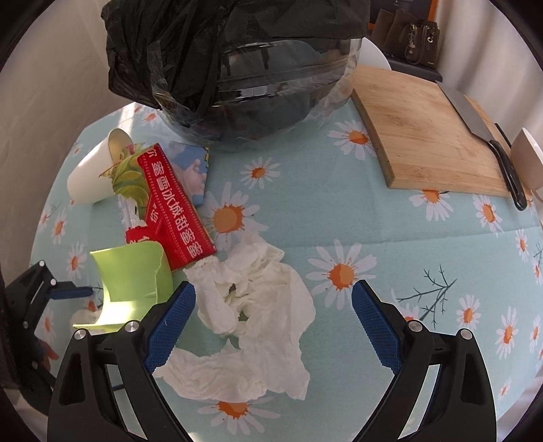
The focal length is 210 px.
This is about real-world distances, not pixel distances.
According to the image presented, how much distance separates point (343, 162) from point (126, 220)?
218mm

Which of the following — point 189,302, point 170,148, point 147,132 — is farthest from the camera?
point 147,132

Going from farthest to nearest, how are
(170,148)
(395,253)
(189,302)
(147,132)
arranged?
(147,132), (170,148), (395,253), (189,302)

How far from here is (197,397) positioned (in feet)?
0.314

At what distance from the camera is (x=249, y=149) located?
0.204 m

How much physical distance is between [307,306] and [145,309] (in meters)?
0.128

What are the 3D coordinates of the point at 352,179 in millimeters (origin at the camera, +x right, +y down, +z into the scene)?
(76, -43, 179)

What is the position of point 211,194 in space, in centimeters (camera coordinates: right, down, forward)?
(-5.4, -2.9, 18.7)

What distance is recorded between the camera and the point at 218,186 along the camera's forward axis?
0.190m

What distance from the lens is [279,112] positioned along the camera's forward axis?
0.156 m

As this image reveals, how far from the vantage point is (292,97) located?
0.462 ft

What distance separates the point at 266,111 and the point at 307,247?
0.113m

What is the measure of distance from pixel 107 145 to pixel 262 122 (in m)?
0.163

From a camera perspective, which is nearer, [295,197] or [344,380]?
[344,380]

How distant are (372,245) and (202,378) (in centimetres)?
15.6

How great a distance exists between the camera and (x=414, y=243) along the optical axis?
0.149 metres

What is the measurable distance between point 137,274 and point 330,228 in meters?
0.164

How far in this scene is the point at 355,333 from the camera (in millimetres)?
129

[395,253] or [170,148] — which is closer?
[395,253]

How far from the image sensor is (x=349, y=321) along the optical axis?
0.133m

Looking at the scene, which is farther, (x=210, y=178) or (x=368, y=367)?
(x=210, y=178)

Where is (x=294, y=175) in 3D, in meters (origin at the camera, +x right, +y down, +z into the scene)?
(0.021, -0.046, 0.186)

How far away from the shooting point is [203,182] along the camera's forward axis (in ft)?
0.595
